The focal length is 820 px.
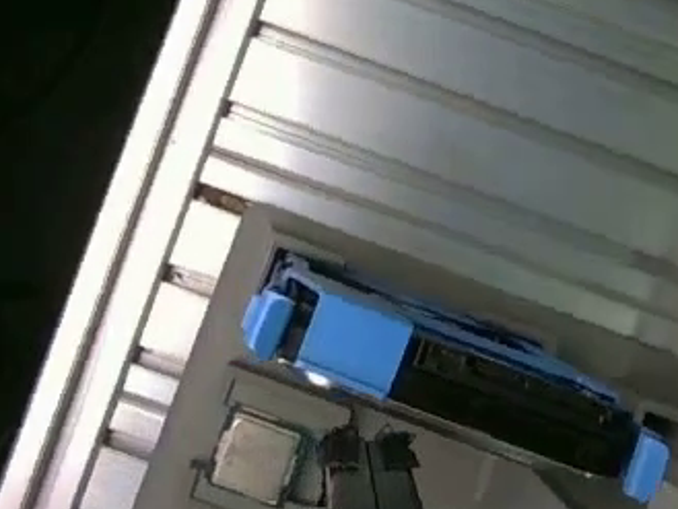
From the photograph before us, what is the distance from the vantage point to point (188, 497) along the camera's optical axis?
1.194 feet

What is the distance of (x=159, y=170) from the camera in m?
0.372

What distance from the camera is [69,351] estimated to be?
0.370m

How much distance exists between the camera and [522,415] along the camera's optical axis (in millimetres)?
226

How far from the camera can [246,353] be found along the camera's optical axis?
366 millimetres

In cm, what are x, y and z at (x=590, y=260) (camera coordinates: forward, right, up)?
(38.2, 11.6, -0.2)

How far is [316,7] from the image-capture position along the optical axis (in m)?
0.367

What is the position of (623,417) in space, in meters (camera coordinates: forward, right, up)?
(0.228, 0.077, -0.043)

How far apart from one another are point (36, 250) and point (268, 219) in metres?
0.892

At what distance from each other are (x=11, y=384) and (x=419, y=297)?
96.6cm

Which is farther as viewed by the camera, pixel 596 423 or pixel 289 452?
pixel 289 452

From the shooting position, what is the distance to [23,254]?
1.161 m

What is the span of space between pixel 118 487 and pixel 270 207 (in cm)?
14.4

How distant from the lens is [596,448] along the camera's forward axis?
0.227 meters

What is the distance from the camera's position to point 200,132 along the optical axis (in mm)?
367

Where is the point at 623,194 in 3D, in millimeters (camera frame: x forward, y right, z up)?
(381, 131, 28)

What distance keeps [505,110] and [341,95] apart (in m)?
0.076

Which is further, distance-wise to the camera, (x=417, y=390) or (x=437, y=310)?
(x=437, y=310)

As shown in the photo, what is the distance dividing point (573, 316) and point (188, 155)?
191mm

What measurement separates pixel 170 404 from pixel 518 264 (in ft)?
0.561
